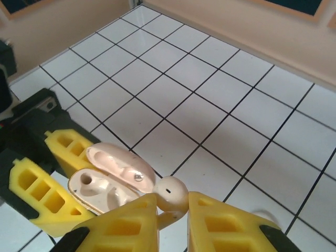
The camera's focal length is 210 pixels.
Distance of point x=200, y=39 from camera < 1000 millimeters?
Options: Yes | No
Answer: Yes
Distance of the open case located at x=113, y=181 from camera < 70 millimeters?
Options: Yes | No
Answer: No
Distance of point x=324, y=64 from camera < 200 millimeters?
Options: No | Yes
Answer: No
